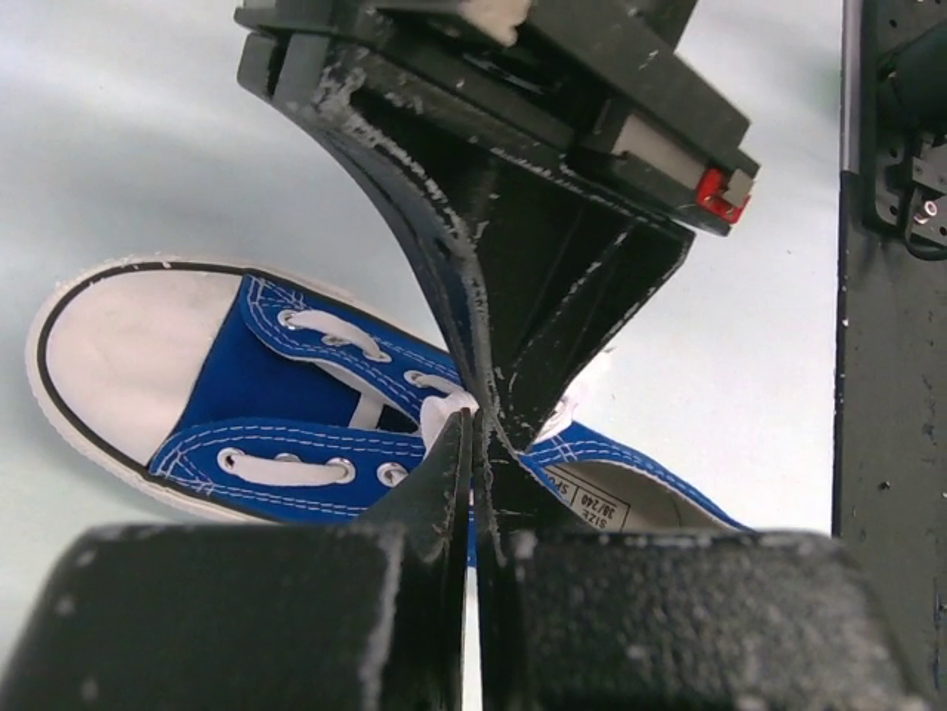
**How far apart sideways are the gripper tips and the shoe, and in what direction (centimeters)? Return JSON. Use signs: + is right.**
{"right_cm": -7.2}

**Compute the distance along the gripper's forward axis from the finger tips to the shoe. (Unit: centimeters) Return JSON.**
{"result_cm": 2.6}

